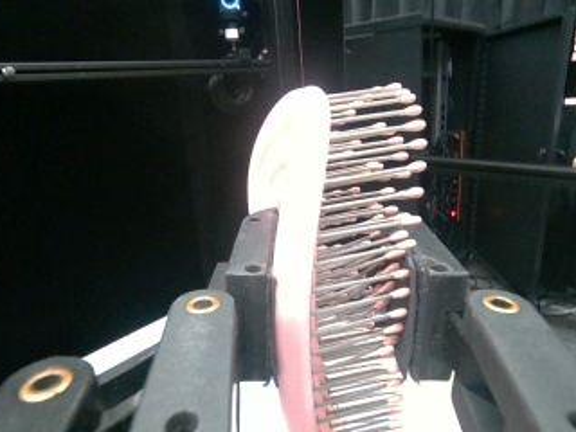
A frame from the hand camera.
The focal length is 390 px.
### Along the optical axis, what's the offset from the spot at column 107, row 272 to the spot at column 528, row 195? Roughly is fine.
0.3m farther.

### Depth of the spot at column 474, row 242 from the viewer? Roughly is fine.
1.9m or so.

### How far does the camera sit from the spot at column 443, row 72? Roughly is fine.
1.7m from the camera.

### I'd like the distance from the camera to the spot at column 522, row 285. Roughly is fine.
It's roughly 1.5m from the lens.

